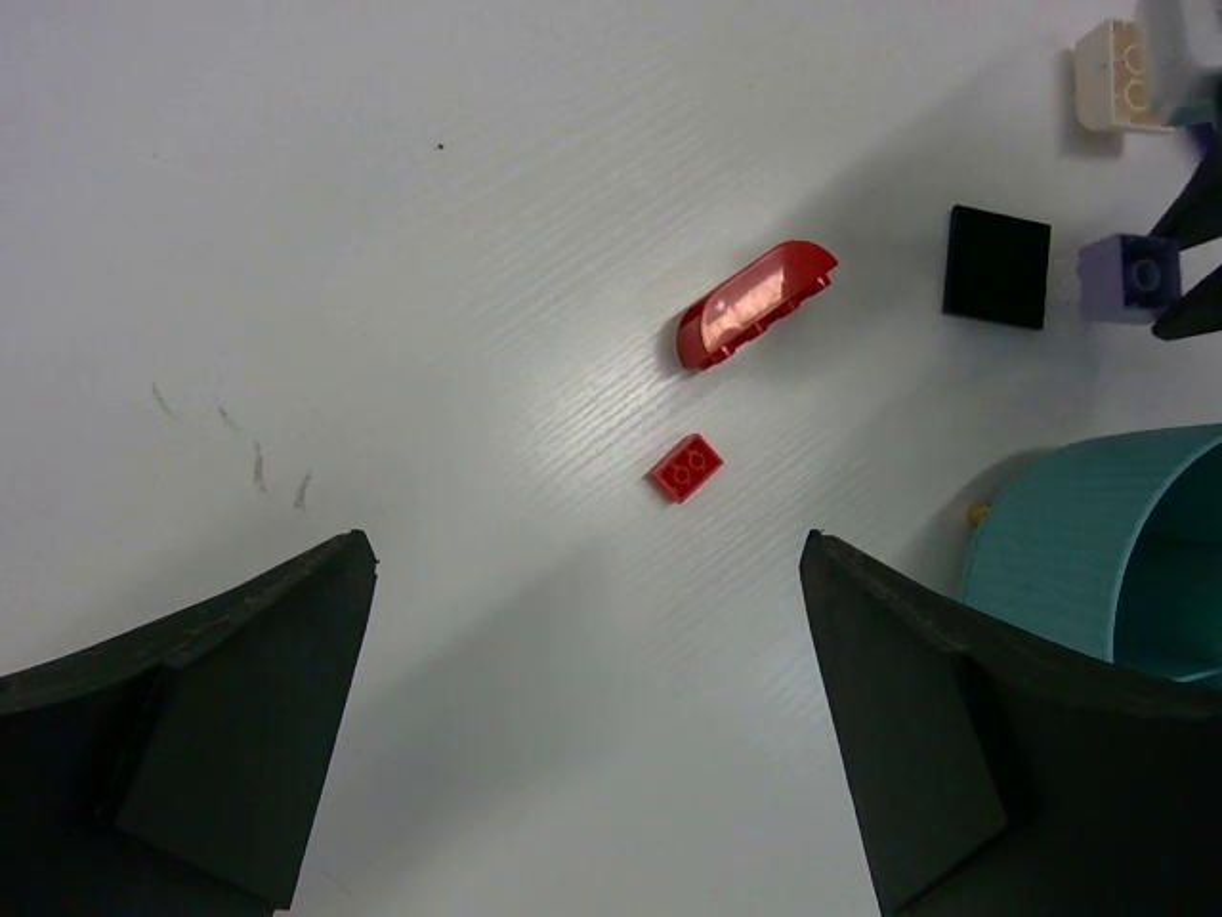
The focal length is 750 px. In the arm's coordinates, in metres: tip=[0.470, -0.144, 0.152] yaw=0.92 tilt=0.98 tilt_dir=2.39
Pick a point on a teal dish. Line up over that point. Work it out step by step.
Teal dish: at (1072, 516)
Spot straight below the gripper: (542, 543)
Gap right in the image ≈ 0.176 m
Gap up in the image ≈ 0.008 m
Image right, in the arm's axes = (cos(yaw), sin(yaw)) = (cos(0.92), sin(0.92)) = (0.606, 0.796)
Image up, in the arm's axes = (-sin(yaw), cos(yaw)) = (-0.796, 0.606)
Move = gap right × image right + gap up × image up = 0.176 × (0.606, 0.796) + 0.008 × (-0.796, 0.606) = (0.100, 0.145) m
Goal = tip + move = (0.470, -0.144) + (0.100, 0.145) = (0.570, 0.001) m
Length of the move = √(0.100² + 0.145²) = 0.176 m
Lined up before moving (within 0.02 m)? 0.176 ≥ 0.02, so no
